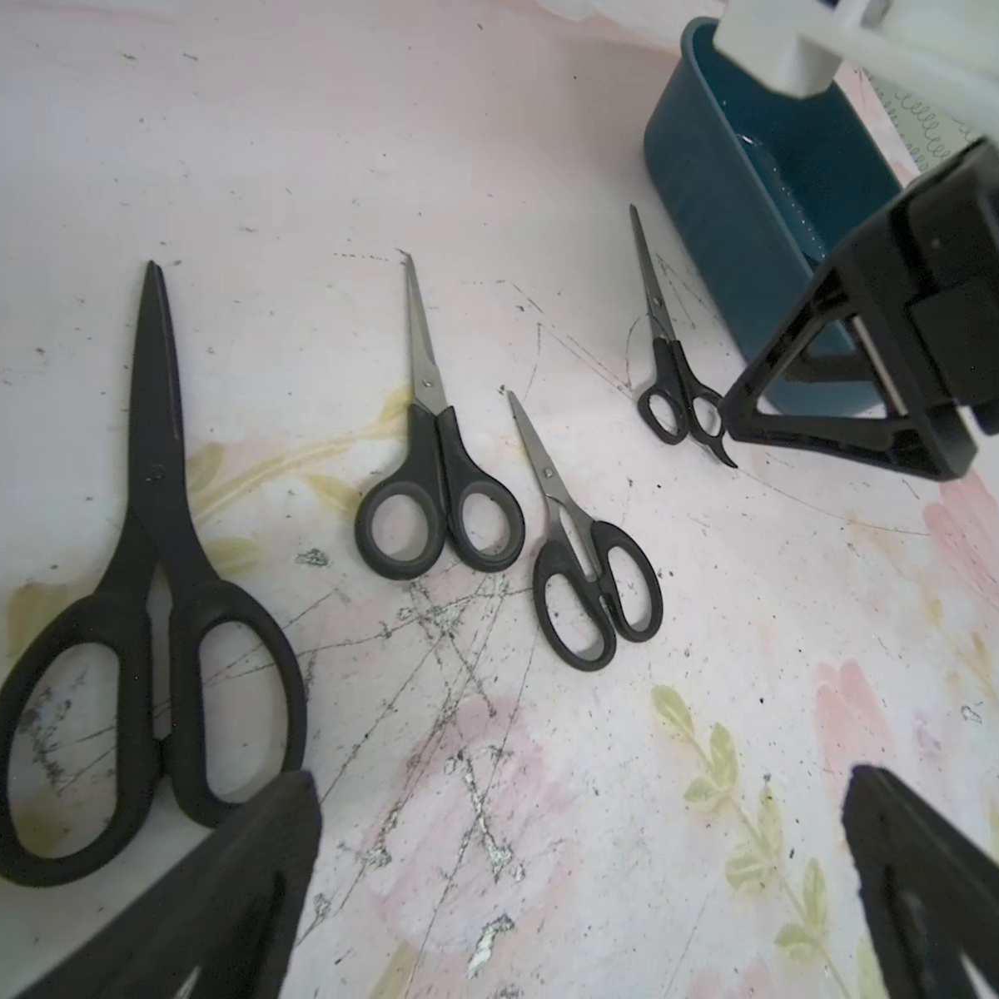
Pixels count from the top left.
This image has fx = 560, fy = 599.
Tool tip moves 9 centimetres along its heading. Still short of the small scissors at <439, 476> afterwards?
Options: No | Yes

Yes

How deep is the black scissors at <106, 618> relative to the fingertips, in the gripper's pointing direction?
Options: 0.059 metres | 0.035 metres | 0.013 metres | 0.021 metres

0.059 metres

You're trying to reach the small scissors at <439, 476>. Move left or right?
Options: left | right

left

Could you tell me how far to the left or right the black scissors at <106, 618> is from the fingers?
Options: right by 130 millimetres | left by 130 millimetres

left by 130 millimetres

